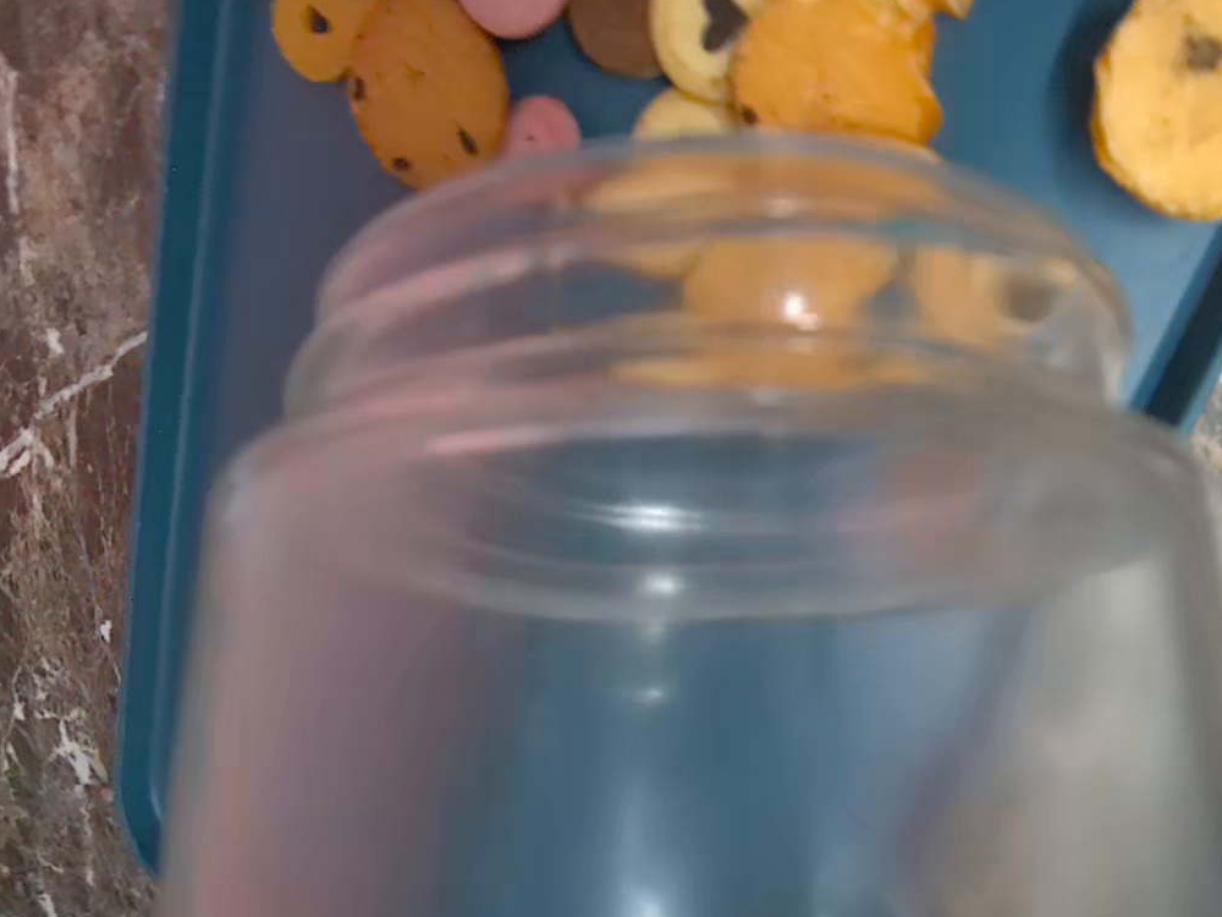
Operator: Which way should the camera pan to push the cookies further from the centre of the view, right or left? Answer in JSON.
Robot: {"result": "right"}
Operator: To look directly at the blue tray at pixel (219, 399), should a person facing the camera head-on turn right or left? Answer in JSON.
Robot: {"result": "right"}
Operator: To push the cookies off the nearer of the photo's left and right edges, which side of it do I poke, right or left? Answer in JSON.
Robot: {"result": "right"}
